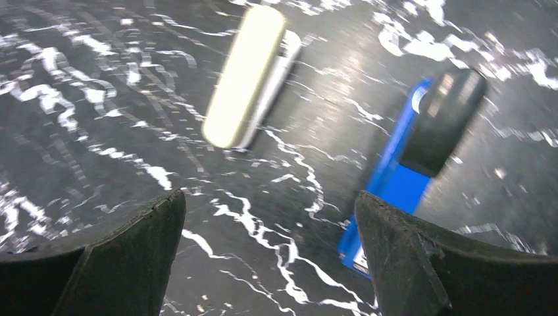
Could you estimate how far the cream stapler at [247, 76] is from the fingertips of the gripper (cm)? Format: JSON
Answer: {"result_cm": 9.2}
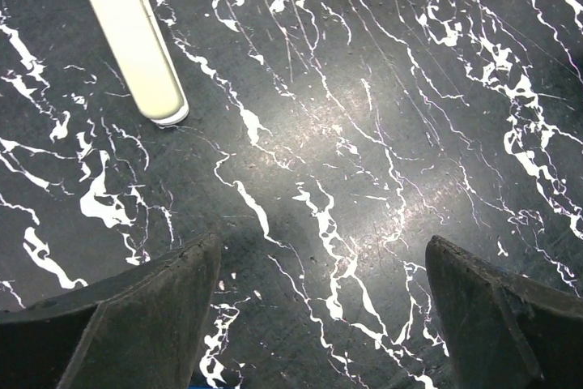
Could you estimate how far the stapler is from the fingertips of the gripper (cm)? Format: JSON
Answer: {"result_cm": 17.4}
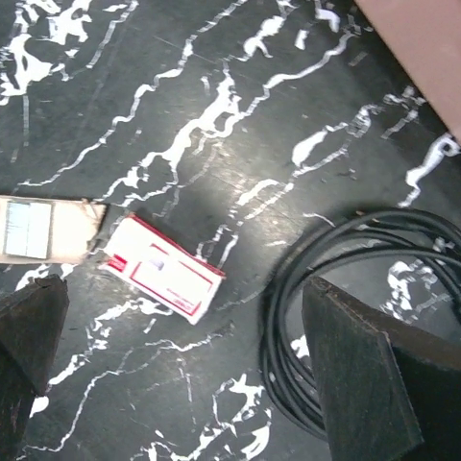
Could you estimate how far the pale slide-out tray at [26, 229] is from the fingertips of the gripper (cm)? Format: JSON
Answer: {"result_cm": 14.5}
